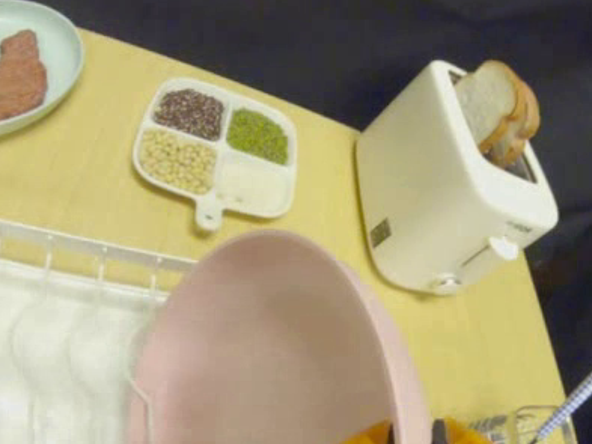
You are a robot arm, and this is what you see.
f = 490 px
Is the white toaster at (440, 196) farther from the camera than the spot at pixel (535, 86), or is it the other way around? spot at pixel (535, 86)
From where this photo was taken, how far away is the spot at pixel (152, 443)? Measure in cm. 25.7
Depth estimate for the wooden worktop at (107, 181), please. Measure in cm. 42.3
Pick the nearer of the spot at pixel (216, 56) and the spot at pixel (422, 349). spot at pixel (422, 349)
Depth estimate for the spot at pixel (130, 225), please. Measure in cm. 40.6
